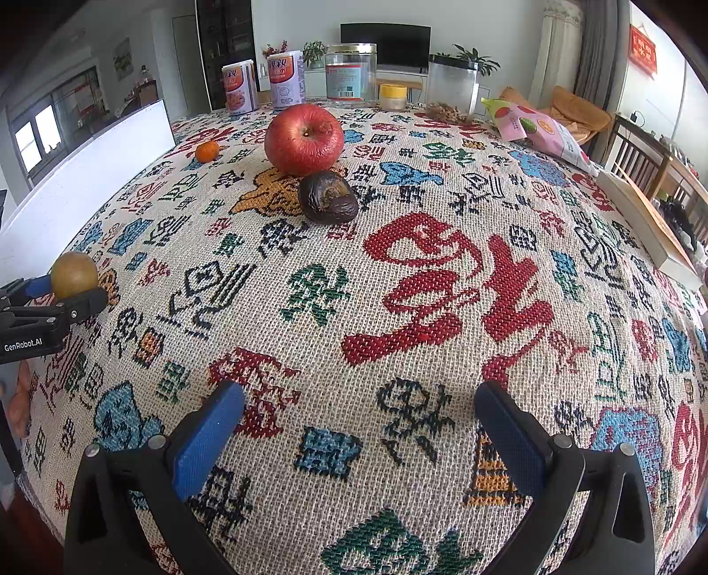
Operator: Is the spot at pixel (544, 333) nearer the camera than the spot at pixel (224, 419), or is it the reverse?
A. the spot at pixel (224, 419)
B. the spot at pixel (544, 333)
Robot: A. the spot at pixel (224, 419)
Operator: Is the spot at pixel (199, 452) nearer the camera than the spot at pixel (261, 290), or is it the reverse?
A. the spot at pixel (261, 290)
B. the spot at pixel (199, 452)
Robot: B. the spot at pixel (199, 452)
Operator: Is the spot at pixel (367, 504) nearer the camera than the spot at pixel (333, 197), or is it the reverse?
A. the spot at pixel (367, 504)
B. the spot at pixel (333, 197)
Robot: A. the spot at pixel (367, 504)
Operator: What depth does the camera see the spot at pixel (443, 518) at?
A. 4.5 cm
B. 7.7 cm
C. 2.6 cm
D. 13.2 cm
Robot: B. 7.7 cm
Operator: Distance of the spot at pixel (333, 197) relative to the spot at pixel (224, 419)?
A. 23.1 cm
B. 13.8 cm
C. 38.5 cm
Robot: B. 13.8 cm
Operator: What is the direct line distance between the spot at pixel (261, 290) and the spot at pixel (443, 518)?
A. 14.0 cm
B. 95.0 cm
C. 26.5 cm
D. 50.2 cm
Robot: A. 14.0 cm
